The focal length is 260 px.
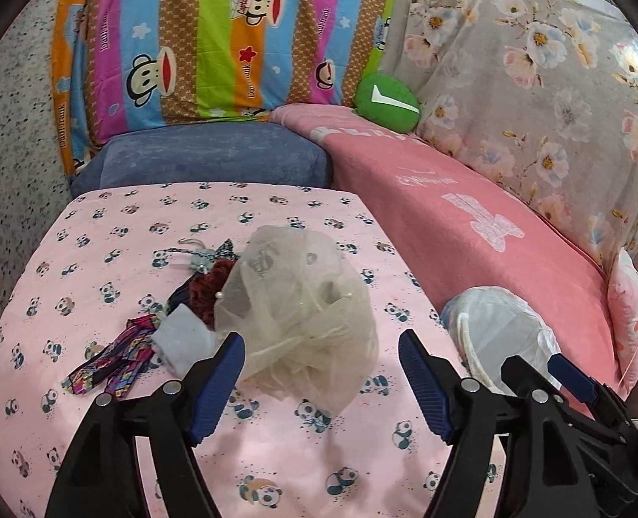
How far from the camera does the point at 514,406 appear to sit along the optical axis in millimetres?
61

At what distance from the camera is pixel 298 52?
0.82m

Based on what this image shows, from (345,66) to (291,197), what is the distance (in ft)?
3.09

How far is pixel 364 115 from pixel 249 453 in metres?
1.38

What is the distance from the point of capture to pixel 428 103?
108.7 cm

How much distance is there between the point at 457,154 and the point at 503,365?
1.26 m

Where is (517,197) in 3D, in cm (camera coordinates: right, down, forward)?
(86.7, -27.5, 88.2)

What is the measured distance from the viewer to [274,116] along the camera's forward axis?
3.283 ft

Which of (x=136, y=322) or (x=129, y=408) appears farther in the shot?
(x=136, y=322)

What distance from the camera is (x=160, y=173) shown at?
533 mm

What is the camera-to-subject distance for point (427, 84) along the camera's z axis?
103.6 cm

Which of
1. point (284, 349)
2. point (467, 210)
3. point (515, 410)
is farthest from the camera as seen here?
point (467, 210)

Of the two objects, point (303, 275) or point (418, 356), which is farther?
point (303, 275)

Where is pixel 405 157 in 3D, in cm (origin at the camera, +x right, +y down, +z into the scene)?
(29.2, -34.5, 80.2)

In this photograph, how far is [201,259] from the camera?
286mm

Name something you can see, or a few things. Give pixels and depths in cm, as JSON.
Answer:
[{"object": "pink blanket", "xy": [511, 243], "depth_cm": 52.3}, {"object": "dark red scrunchie", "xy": [206, 287], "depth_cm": 24.8}, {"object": "patterned ribbon", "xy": [115, 362], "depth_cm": 18.5}, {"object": "white scrap", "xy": [183, 338], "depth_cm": 20.8}, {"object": "white liner", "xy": [502, 328], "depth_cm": 42.4}, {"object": "panda-print cloth", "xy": [106, 251], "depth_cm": 29.9}]

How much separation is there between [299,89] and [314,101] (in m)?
0.12

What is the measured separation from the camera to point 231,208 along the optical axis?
0.44 metres
